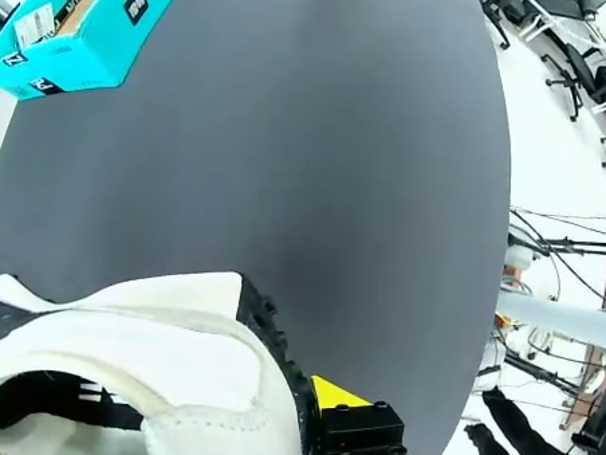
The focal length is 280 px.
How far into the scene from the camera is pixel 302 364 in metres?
0.353

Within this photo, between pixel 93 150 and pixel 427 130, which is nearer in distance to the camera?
pixel 93 150

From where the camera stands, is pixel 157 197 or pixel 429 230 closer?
pixel 157 197

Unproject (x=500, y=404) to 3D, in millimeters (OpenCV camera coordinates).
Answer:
(1044, 842, 970)

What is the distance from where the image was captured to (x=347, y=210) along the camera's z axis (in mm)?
378

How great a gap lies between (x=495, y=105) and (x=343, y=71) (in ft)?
1.074

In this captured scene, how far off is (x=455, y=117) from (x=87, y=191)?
0.600 meters

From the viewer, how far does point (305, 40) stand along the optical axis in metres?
0.393

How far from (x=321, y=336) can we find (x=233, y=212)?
0.200 metres

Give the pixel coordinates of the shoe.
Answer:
(128, 371)

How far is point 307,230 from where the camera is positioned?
36.8 cm

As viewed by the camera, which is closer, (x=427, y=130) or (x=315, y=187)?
(x=315, y=187)

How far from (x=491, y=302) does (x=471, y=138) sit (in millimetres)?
285

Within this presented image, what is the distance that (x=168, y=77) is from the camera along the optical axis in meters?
0.359

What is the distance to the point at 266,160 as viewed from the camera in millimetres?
368

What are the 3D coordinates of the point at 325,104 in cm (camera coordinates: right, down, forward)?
(3.4, -18.1, 38.7)

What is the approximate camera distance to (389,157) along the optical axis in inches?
15.49

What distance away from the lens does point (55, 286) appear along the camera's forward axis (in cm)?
30.7
